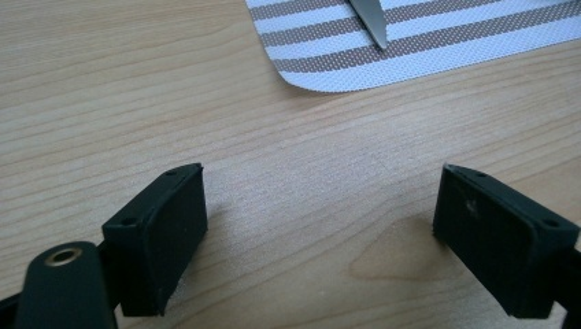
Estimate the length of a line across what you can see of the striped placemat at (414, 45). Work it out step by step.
True span ≈ 13.9 cm
Opposite edges: (265, 45), (546, 45)
Span in pixels = 546 - 265 = 281 px
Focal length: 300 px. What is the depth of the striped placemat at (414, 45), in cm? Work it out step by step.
Distance = focal length * true span / span in pixels = 300 * 13.9 / 281 = 14.8 cm
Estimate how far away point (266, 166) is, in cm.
11.5
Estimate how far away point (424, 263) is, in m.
0.10
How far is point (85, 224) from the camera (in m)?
0.10
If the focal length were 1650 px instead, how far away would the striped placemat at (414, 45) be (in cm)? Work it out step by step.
Distance = focal length * true span / span in pixels = 1650 * 13.9 / 281 = 81.6 cm
